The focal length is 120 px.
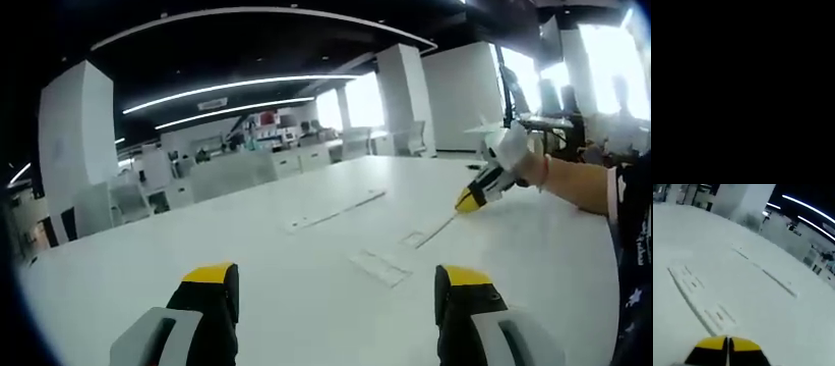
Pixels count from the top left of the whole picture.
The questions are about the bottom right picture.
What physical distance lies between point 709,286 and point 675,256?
3.95 inches

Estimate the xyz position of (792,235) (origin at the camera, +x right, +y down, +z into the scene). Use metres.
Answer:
(0.451, -0.356, 0.997)

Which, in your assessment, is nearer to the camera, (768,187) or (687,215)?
(687,215)

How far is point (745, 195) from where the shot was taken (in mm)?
2756

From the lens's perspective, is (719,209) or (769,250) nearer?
(769,250)

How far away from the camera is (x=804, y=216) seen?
4.331 metres

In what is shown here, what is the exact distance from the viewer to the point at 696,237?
0.341m

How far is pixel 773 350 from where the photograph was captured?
12.9cm

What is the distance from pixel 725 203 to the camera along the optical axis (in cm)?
316.1

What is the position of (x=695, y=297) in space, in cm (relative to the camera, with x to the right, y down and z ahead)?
(-6.4, 3.1, 14.9)

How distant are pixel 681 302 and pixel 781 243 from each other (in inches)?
42.11

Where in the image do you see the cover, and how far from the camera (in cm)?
(694, 293), 15.5 cm

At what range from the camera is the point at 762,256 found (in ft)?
1.469

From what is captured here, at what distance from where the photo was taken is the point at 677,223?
1.353 ft

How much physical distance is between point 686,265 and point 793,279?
33.5 centimetres

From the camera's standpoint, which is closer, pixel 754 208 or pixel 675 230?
pixel 675 230

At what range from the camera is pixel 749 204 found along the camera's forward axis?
3.039 meters

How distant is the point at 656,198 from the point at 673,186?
524.3 cm
